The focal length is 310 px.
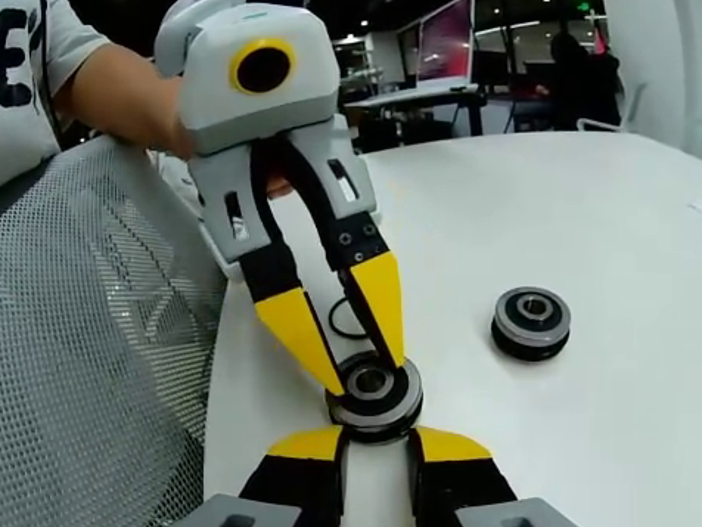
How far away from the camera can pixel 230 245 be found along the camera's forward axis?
0.127m

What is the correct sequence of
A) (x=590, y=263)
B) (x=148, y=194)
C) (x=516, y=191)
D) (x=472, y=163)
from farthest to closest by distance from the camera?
(x=472, y=163) > (x=516, y=191) > (x=148, y=194) > (x=590, y=263)

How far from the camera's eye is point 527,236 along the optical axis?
0.231 metres

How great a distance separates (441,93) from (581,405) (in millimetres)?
645

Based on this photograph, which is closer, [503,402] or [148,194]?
[503,402]

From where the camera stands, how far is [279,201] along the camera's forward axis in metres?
0.430

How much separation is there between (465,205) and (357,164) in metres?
0.190

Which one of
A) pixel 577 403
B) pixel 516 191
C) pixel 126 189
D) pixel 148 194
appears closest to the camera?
pixel 577 403

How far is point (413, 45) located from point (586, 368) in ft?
17.913

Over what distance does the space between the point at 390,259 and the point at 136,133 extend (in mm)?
254

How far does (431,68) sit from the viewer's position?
71.8 cm

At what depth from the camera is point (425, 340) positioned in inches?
6.41

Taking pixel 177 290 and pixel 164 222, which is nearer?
pixel 177 290

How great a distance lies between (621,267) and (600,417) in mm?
138

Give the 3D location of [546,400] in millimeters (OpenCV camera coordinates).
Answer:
(88, 63, 112)

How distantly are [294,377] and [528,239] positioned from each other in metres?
0.207

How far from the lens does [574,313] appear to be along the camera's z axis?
0.493 ft

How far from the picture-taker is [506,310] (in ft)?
0.472

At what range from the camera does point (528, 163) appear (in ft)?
1.335

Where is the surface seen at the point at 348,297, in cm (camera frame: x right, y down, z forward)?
(-0.1, 1.6, 14.2)

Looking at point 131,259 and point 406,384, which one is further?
point 131,259

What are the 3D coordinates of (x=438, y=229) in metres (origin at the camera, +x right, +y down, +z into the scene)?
(0.077, -0.030, 0.268)

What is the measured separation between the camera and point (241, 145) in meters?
0.146
